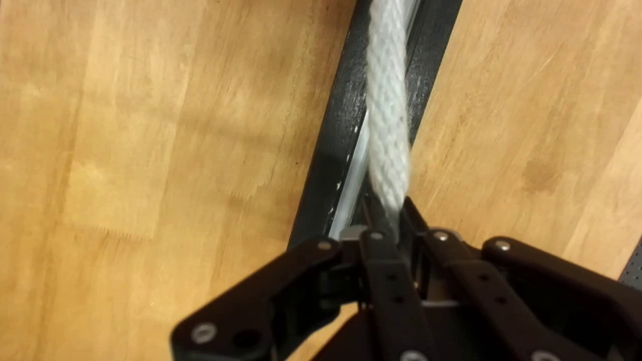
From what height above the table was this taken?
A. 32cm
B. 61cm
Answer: A
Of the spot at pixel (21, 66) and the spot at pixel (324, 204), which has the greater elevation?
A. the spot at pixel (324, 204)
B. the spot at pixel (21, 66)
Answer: A
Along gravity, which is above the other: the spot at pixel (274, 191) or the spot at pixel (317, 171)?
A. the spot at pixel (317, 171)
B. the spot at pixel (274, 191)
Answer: A
